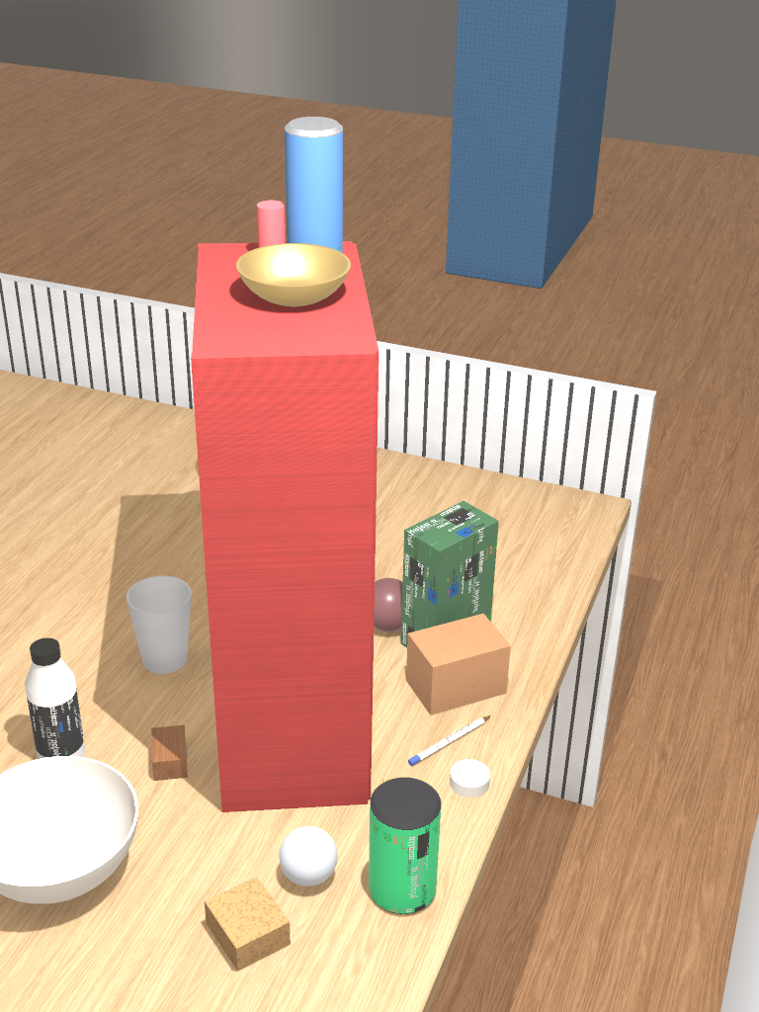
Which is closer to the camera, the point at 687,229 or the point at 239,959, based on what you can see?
the point at 239,959

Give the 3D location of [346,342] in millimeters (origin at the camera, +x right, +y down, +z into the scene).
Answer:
(-28, -138, 1090)

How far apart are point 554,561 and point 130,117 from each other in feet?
14.596

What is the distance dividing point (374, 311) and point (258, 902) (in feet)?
9.439

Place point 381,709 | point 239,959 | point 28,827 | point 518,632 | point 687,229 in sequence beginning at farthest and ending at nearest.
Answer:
point 687,229, point 518,632, point 381,709, point 28,827, point 239,959

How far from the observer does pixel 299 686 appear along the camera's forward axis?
4.124 feet

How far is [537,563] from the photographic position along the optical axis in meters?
1.727

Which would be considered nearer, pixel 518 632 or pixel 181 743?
pixel 181 743

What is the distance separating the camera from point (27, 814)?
4.274ft

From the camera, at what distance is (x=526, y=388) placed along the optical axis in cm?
183.8

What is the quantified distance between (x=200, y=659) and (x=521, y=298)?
105.60 inches

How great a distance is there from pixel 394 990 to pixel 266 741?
271mm

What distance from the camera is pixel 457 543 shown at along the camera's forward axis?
57.79 inches

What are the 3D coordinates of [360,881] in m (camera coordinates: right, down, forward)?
(-0.019, 0.368, 1.265)

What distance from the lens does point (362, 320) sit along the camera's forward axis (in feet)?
3.700

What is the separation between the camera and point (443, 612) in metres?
1.507

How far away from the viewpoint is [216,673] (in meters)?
1.238
